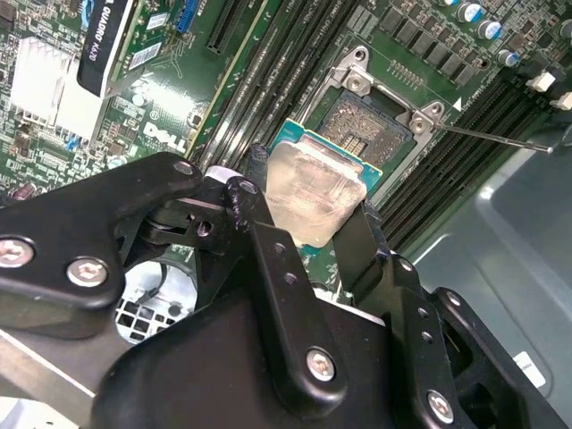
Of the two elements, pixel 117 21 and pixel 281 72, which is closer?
pixel 117 21

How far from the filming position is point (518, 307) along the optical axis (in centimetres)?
17.9

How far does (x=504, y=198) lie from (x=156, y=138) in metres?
0.217

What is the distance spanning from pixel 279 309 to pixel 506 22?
19.9cm

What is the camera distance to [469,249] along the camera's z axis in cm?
22.3

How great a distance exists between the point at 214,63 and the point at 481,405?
186 millimetres

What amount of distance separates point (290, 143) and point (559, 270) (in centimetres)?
14.8

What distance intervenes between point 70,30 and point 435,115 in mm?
203

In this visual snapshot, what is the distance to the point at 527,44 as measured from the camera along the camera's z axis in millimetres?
186

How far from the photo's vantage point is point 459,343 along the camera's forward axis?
0.330ft

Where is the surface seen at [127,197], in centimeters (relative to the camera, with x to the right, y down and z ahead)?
(-3.6, -0.3, 8.2)

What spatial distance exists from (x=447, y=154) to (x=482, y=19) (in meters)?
0.075

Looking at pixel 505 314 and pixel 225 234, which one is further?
pixel 505 314

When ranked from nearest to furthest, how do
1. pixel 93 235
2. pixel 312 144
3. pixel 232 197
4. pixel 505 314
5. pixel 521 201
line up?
pixel 93 235, pixel 232 197, pixel 312 144, pixel 505 314, pixel 521 201

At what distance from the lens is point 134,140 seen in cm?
21.3

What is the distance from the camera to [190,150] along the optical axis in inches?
7.20

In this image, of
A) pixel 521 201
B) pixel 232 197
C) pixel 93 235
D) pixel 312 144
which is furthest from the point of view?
pixel 521 201

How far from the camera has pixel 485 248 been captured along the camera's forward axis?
0.697 ft

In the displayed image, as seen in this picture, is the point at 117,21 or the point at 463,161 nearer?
the point at 117,21

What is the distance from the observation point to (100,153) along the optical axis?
8.55 inches

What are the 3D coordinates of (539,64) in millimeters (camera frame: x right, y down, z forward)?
(128, -74, 176)

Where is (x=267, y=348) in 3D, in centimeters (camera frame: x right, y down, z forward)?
(-0.3, 2.5, 6.6)

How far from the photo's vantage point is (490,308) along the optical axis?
192 millimetres
